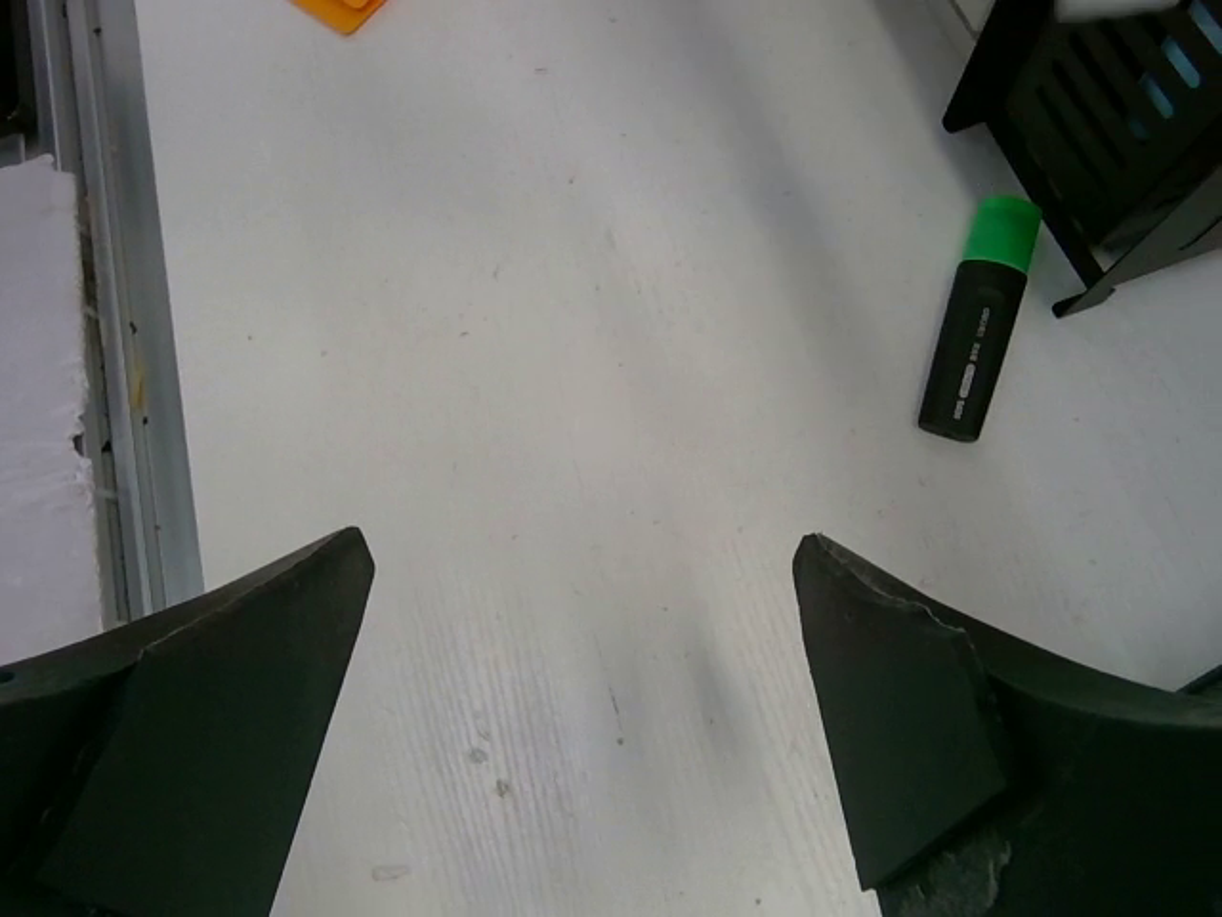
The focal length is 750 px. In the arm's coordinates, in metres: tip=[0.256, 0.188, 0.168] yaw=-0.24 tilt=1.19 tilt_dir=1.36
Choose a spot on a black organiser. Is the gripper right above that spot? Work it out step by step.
Black organiser: pixel (1100, 113)
Where the gripper would land: (622, 628)
Offset right in the picture ~ 0.173 m
Offset up in the picture ~ 0.172 m
Picture right, in the arm's axes = (cos(yaw), sin(yaw)) = (cos(-0.24), sin(-0.24)) = (0.971, -0.238)
Picture up, in the arm's axes = (-sin(yaw), cos(yaw)) = (0.238, 0.971)
Move = offset right * picture right + offset up * picture up = 0.173 * (0.971, -0.238) + 0.172 * (0.238, 0.971) = (0.209, 0.126) m
Target = tip + move = (0.256, 0.188) + (0.209, 0.126) = (0.465, 0.314) m
Length of the move = sqrt(0.209**2 + 0.126**2) = 0.244 m
Lined up (within 0.02 m)? 0.244 >= 0.02, so no
